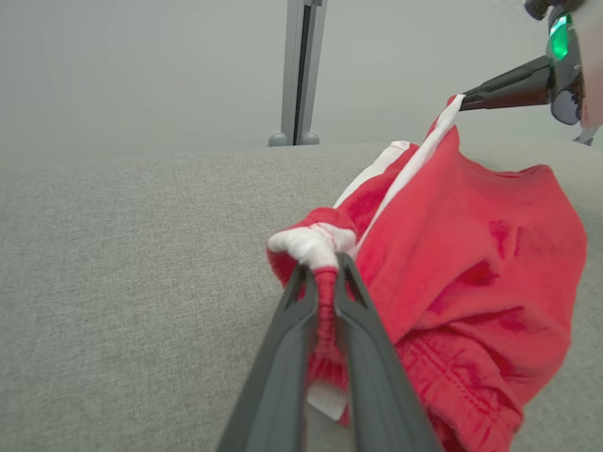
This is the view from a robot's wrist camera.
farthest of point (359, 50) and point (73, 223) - point (359, 50)
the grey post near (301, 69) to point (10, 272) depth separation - 44.3 centimeters
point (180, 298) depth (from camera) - 16.7 centimeters
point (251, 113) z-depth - 62.8 centimeters
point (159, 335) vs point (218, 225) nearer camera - point (159, 335)
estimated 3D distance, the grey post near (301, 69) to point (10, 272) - 57.5 centimeters
